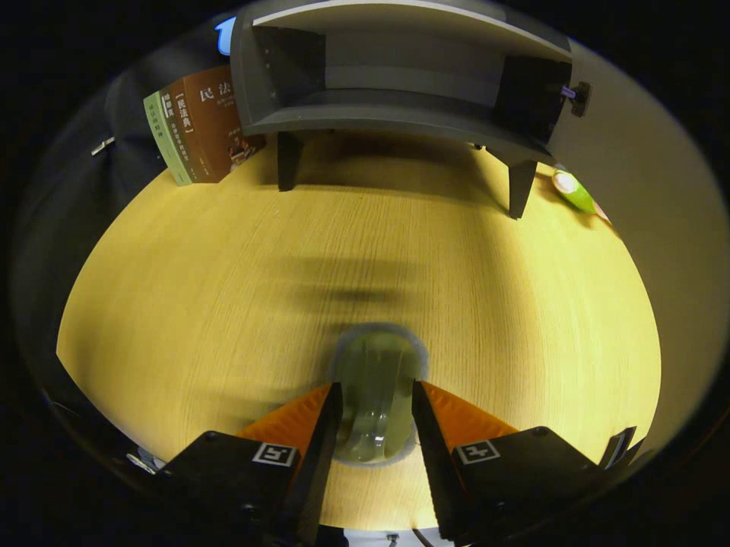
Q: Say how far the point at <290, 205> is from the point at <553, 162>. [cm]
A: 30.2
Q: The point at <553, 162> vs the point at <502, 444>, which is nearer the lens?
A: point at <502, 444>
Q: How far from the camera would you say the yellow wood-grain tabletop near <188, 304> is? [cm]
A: 19.7
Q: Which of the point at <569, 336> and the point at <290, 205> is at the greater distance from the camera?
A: point at <290, 205>
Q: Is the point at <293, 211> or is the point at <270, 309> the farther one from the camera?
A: point at <293, 211>
